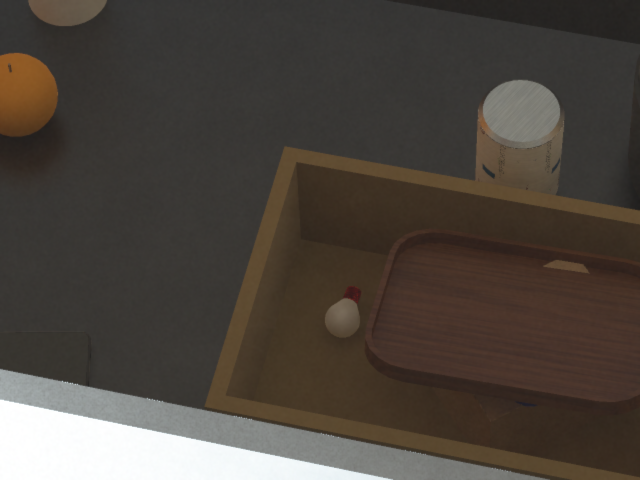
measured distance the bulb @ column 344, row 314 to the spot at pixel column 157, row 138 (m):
0.27
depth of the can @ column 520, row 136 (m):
2.13
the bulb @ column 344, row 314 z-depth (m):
2.13
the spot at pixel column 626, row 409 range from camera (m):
1.95
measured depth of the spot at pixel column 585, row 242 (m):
2.11
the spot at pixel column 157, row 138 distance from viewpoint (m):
2.28
